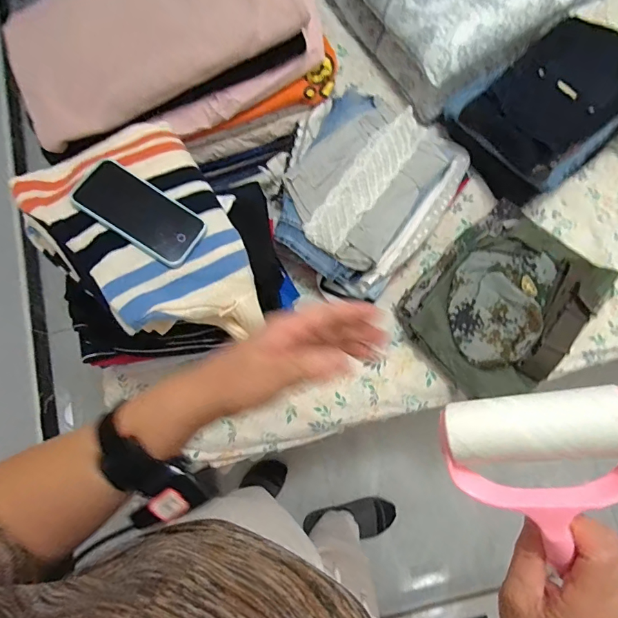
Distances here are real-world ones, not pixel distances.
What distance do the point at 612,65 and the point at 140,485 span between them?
3.350ft

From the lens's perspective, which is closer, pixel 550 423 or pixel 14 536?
pixel 550 423

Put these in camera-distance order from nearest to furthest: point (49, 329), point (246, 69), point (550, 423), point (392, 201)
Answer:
point (550, 423), point (246, 69), point (392, 201), point (49, 329)

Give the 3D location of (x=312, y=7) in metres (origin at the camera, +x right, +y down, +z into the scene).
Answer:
(0.005, -0.510, 0.748)

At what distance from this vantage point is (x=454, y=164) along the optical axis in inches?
35.02

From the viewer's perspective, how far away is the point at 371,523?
1211 mm

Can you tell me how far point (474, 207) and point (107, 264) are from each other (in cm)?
74.3

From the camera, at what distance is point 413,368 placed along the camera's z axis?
33.87 inches

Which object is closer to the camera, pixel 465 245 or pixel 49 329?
pixel 465 245

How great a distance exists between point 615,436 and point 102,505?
35.5 centimetres

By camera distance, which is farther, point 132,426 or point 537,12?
point 537,12

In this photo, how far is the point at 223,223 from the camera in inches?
25.01

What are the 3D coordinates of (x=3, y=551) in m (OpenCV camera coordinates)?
(-0.202, 0.160, 0.277)

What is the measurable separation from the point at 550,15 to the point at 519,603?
103.6cm

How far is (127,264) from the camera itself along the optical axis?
56.7 cm

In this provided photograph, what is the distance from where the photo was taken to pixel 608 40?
80.3 cm

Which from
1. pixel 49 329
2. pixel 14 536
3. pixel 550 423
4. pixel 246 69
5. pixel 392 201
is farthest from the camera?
pixel 49 329

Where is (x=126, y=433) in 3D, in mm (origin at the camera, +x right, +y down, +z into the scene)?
(-133, 91, 309)

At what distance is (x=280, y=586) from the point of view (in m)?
0.304

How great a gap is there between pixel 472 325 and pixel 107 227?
0.638 meters

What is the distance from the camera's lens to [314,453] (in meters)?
1.312

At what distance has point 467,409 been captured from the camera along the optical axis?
11.08 inches

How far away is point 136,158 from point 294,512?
1.089 meters
